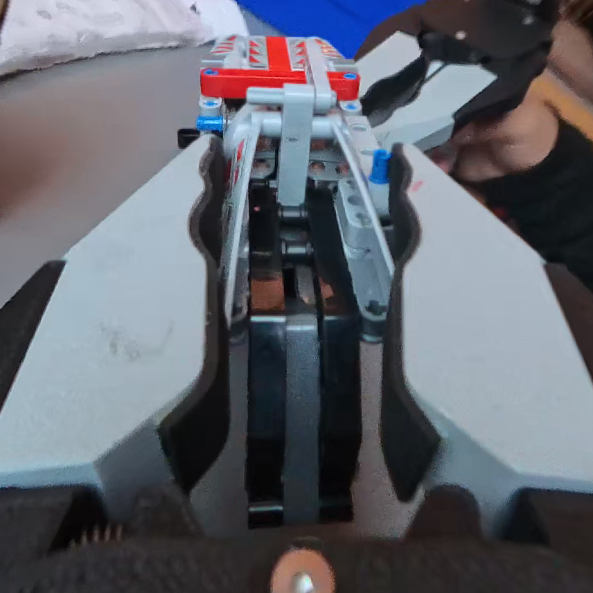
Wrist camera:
Compare pixel (289,419) with pixel (87,359): which one is closer to the camera? Answer in a sentence. -> The closer one is pixel (87,359).
Pixel (313,535): less than 11 cm from camera? -> nope
Which is at less depth: pixel (589,359) or pixel (153,123)? Tell me briefly. -> Going with pixel (589,359).
Give me the range from the camera to pixel (41,350). Answer in a sentence. -> Pixel (41,350) sits about 8.0 cm away.
What distance is there between pixel (153,123) and pixel (551,461)? Answer in a sentence. -> It comes to 26.8 cm.
